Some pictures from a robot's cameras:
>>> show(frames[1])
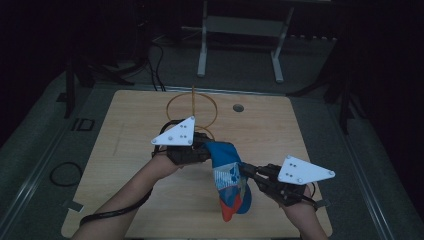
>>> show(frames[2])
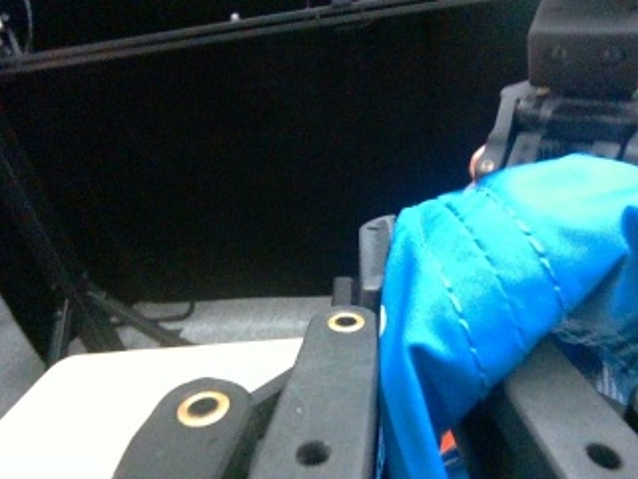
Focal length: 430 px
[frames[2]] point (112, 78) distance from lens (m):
1.28
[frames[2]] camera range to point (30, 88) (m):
1.33
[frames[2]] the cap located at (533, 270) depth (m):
0.06
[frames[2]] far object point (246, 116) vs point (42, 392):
point (246, 116)
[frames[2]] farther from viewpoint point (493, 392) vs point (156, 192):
point (156, 192)
